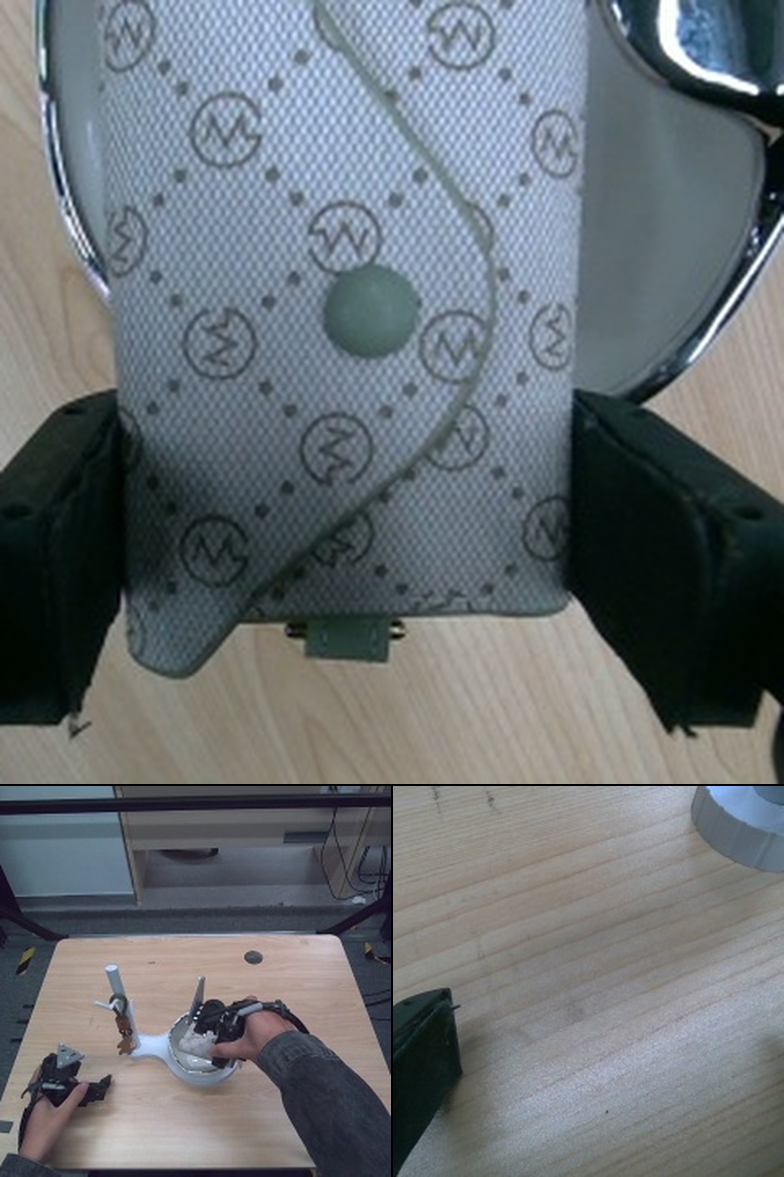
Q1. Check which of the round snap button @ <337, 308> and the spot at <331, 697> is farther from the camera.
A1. Ranking the round snap button @ <337, 308> and the spot at <331, 697> by depth, the farther comes out as the spot at <331, 697>.

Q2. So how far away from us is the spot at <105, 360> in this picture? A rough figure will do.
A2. In camera coordinates, the spot at <105, 360> has a depth of 20 cm.

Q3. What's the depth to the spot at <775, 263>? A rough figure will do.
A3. The spot at <775, 263> has a depth from the camera of 24 cm.

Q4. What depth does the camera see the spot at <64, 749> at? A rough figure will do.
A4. The camera sees the spot at <64, 749> at a depth of 22 cm.

